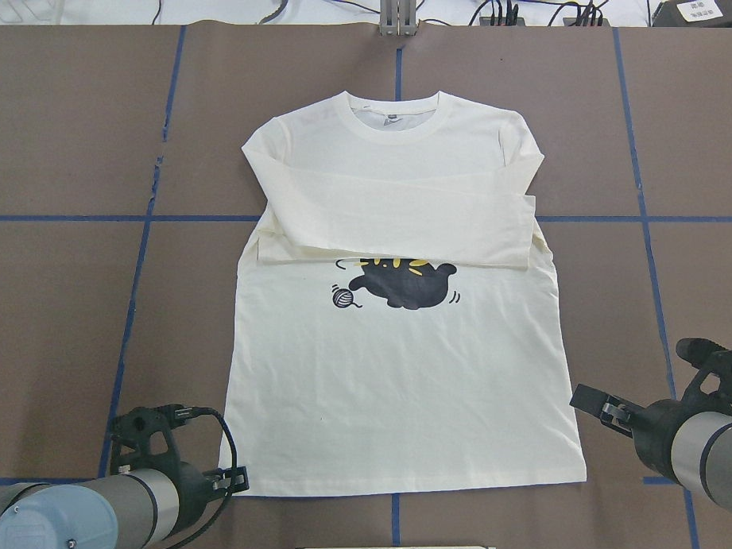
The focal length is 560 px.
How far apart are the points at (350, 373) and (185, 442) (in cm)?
24.5
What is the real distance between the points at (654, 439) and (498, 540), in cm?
30.9
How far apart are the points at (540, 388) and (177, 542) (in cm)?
53.1
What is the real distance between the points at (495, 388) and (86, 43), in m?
0.961
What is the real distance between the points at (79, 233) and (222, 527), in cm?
51.4
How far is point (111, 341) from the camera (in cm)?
82.1
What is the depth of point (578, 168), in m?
0.934
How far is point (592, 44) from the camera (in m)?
1.028
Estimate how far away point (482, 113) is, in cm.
96.7
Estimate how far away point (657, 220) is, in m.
0.898
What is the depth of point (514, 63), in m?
1.019
